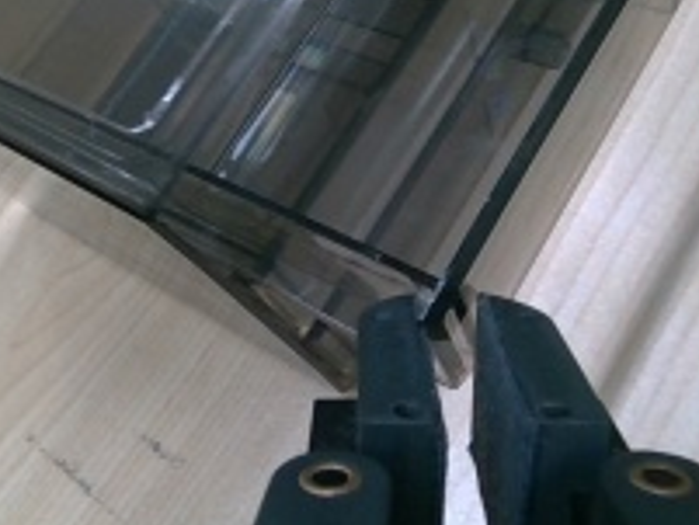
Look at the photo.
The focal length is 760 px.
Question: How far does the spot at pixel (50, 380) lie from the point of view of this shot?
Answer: Around 22.5 centimeters.

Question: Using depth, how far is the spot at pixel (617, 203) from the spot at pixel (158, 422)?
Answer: Around 14.0 centimeters.

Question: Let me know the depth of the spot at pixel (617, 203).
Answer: Around 20.2 centimeters.

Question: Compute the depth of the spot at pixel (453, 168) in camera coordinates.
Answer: Around 21.1 centimeters.

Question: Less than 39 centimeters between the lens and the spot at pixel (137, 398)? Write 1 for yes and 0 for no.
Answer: 1

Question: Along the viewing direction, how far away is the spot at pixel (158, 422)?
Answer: Around 21.1 centimeters.

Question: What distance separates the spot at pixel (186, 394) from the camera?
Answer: Around 21.2 centimeters.

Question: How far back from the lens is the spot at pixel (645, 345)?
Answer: Around 18.5 centimeters.

